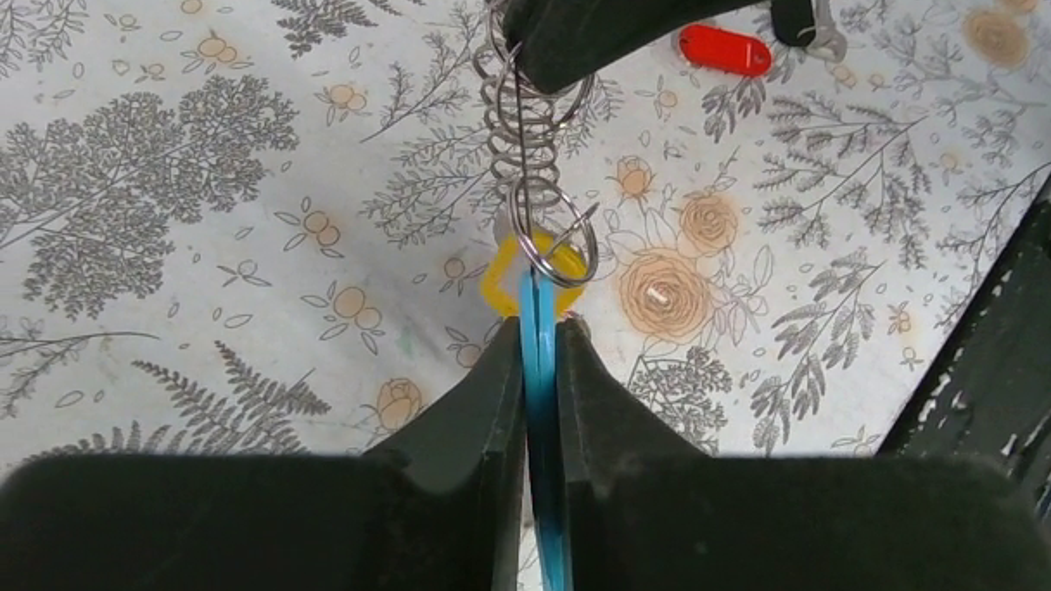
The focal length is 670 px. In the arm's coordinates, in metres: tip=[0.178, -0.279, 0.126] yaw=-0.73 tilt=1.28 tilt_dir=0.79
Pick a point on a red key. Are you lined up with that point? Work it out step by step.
Red key: pixel (716, 49)
Going straight down, the gripper lands at: (540, 332)
Offset right in the picture: about 0.101 m
Offset up in the picture: about 0.176 m
Picture right, in the arm's axes = (cos(yaw), sin(yaw)) = (cos(-0.73), sin(-0.73)) = (0.745, -0.667)
Picture up, in the arm's axes = (-sin(yaw), cos(yaw)) = (0.667, 0.745)
Move = offset right * picture right + offset up * picture up = 0.101 * (0.745, -0.667) + 0.176 * (0.667, 0.745) = (0.193, 0.064) m
Goal = tip + move = (0.178, -0.279) + (0.193, 0.064) = (0.371, -0.215) m
Distance to move = sqrt(0.193^2 + 0.064^2) = 0.203 m
Lined up (within 0.02 m)? 0.203 >= 0.02, so no
